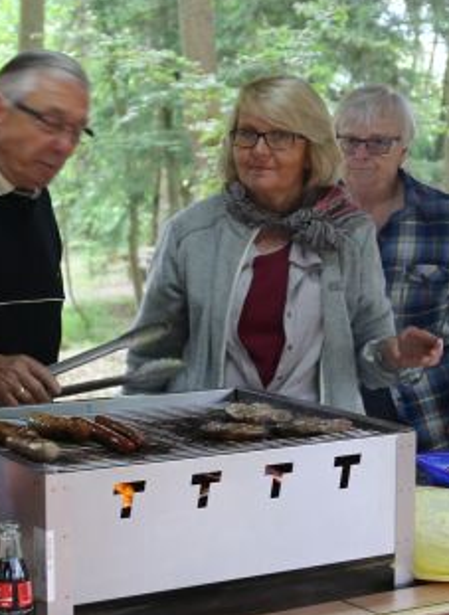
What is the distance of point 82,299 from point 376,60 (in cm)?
411

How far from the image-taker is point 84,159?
13247 mm

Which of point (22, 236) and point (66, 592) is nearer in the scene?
point (66, 592)

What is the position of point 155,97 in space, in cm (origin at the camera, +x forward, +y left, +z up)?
(1204, 52, 156)

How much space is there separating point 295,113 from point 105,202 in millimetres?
10117

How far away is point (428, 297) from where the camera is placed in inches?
154

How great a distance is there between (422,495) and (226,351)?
2.59 feet

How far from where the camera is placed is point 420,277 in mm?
3897

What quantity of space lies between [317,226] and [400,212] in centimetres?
72

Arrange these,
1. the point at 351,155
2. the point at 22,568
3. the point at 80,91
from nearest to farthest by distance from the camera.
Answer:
1. the point at 22,568
2. the point at 80,91
3. the point at 351,155

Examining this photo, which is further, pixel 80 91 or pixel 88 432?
pixel 80 91

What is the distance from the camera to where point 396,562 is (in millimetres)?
2321

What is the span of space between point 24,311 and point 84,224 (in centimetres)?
1037

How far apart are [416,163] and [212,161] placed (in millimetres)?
2168

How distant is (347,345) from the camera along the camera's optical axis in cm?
320

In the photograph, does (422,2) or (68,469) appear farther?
(422,2)

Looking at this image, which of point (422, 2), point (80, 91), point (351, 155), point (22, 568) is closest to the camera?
point (22, 568)

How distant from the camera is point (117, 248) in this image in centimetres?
1427

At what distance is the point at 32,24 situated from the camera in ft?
40.3

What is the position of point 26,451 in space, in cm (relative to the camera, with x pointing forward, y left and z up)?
(207, 26, -19)

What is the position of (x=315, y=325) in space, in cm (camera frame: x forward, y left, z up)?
(322, -18, -4)

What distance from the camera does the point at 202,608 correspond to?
2173mm

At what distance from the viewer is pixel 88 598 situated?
2.02 meters
